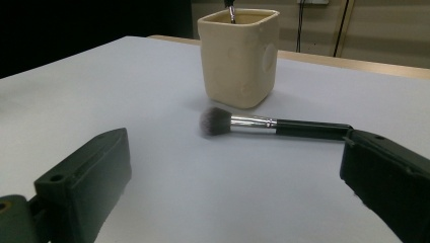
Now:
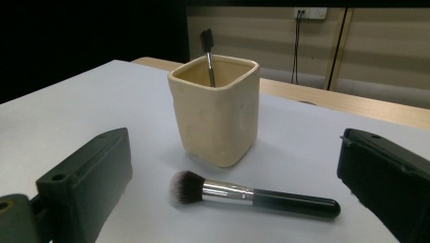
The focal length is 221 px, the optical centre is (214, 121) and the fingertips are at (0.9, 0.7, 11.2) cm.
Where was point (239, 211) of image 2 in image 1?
[264, 139]
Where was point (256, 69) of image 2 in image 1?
[277, 15]
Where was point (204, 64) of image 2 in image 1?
[227, 16]
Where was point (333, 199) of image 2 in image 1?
[347, 124]
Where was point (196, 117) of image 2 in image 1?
[223, 58]
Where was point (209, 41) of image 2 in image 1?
out of view
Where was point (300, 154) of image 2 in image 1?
[314, 99]
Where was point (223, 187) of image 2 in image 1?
[249, 119]
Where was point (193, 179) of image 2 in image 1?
[221, 112]
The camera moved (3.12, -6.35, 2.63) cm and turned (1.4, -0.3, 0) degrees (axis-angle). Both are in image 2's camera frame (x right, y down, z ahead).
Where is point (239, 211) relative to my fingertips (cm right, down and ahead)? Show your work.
In image 1: (264, 139)
Lens distortion: small
Without the rotation = (264, 139) rotated by (-1.4, 0.3, 0) degrees = (265, 144)
Parallax in y = 144 - 211 = -67 px
Pixels from centre = 144 - 121 = 23 px
Depth = (focal length * move down - pixels from centre * move ahead) / parallax = (221 * (-6.35) - 23 * 2.63) / (-67) = (-1403.35 - 60.49) / (-67) = -1463.84 / (-67) = 21.8 cm
Right of the camera = (x - centre x) * depth / focal length = (239 - 214) * 21.8 / 221 = 2.5 cm
Down from the camera = (y - centre y) * depth / focal length = (211 - 121) * 21.8 / 221 = 8.9 cm
From the fingertips = (right, down, depth) - fingertips = (2.5, 8.9, 21.8) - (0.9, 0.7, 11.2) = (1.6, 8.2, 10.6) cm
Between the fingers? no
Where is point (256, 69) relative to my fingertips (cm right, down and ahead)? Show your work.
In image 1: (277, 15)
Lens distortion: small
Without the rotation = (277, 15) rotated by (-1.4, 0.3, 0) degrees = (278, 21)
Parallax in y = 21 - 69 = -48 px
Pixels from centre = 21 - 121 = -100 px
Depth = (focal length * move down - pixels from centre * move ahead) / parallax = (221 * (-6.35) - (-100) * 2.63) / (-48) = (-1403.35 - (-263)) / (-48) = -1140.35 / (-48) = 23.8 cm
Right of the camera = (x - centre x) * depth / focal length = (256 - 214) * 23.8 / 221 = 4.5 cm
Down from the camera = (y - centre y) * depth / focal length = (69 - 121) * 23.8 / 221 = -5.6 cm
From the fingertips = (right, down, depth) - fingertips = (4.5, -5.6, 23.8) - (0.9, 0.7, 11.2) = (3.6, -6.3, 12.6) cm
Between the fingers? no
